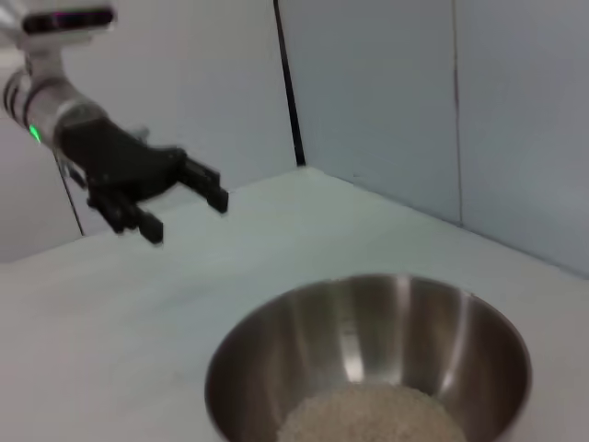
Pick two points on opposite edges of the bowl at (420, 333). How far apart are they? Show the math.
Actual span ≈ 21.9 cm
Edge pixels: (213, 358), (529, 358)
Apparent span = 529 − 213 = 316 px
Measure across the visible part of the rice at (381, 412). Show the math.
Actual span ≈ 12.3 cm
Edge pixels: (291, 412), (446, 412)
Apparent span = 446 − 291 = 155 px
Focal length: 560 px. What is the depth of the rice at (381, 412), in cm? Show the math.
Distance from the camera = focal length × actual span / apparent span = 560 × 12.3 / 155 = 44.4 cm
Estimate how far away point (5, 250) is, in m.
0.846
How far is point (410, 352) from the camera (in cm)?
47.0
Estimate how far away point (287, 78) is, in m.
0.990
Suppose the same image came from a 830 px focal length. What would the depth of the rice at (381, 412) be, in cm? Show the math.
Distance from the camera = focal length × actual span / apparent span = 830 × 12.3 / 155 = 65.9 cm
